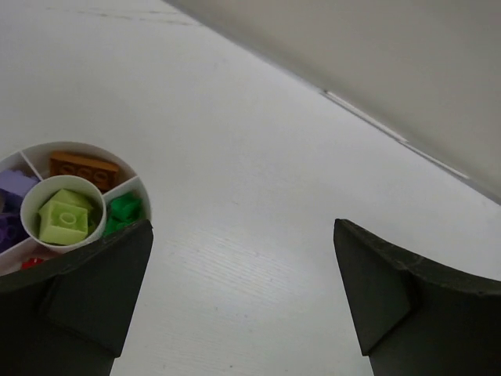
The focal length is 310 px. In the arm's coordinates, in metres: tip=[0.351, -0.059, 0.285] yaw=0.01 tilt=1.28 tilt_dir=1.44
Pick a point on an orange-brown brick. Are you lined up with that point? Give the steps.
Orange-brown brick: at (102, 172)
Spot straight below the gripper: (155, 275)
Offset right in the picture ≈ -0.075 m
Offset up in the picture ≈ 0.092 m
Picture right, in the arm's axes = (cos(yaw), sin(yaw)) = (cos(0.01), sin(0.01)) = (1.000, 0.010)
Picture up, in the arm's axes = (-sin(yaw), cos(yaw)) = (-0.010, 1.000)
Move = offset right * picture right + offset up * picture up = -0.075 * (1.000, 0.010) + 0.092 * (-0.010, 1.000) = (-0.076, 0.091) m
Goal = tip + move = (0.351, -0.059) + (-0.076, 0.091) = (0.275, 0.032) m
Distance to move = sqrt((-0.076)^2 + 0.091^2) = 0.119 m
Lined up (within 0.02 m)? 0.119 >= 0.02, so no
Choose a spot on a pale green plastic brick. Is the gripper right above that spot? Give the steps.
Pale green plastic brick: at (63, 223)
Spot straight below the gripper: (155, 275)
Offset right in the picture ≈ -0.096 m
Offset up in the picture ≈ 0.030 m
Picture right, in the arm's axes = (cos(yaw), sin(yaw)) = (cos(0.01), sin(0.01)) = (1.000, 0.010)
Picture up, in the arm's axes = (-sin(yaw), cos(yaw)) = (-0.010, 1.000)
Move = offset right * picture right + offset up * picture up = -0.096 * (1.000, 0.010) + 0.030 * (-0.010, 1.000) = (-0.096, 0.029) m
Goal = tip + move = (0.351, -0.059) + (-0.096, 0.029) = (0.255, -0.030) m
Distance to move = sqrt((-0.096)^2 + 0.029^2) = 0.100 m
Lined up (within 0.02 m)? 0.100 >= 0.02, so no
